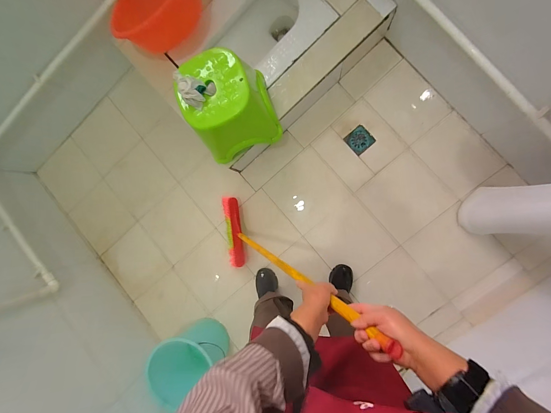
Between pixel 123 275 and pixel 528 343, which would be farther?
pixel 123 275

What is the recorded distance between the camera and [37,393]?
2.811 feet

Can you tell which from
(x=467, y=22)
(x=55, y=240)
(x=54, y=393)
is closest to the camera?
(x=467, y=22)

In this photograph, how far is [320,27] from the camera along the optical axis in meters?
0.97

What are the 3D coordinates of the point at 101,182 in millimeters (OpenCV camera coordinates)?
(-929, -128, 1335)

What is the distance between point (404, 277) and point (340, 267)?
11.52 inches

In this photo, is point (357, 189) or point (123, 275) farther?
point (123, 275)

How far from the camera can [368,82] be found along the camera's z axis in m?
1.11

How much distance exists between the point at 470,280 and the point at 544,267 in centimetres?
25.2

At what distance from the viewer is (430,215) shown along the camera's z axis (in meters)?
1.09

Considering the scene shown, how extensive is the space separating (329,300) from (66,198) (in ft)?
5.05

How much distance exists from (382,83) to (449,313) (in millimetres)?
1034

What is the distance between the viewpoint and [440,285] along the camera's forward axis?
3.568ft

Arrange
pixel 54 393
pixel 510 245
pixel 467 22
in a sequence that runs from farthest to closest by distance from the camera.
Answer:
pixel 510 245 > pixel 54 393 > pixel 467 22

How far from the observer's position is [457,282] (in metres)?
1.07

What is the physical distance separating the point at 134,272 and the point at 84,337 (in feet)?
1.12

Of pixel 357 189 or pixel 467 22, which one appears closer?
pixel 467 22

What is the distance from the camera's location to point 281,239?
3.846 ft

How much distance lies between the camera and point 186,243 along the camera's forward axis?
1.29 metres

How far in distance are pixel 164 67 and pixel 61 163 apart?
824 mm

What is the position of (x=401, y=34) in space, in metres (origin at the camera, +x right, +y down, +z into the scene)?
(0.503, -0.688, 0.997)

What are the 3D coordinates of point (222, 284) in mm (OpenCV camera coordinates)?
(-269, 393, 1264)

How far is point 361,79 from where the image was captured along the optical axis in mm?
1112
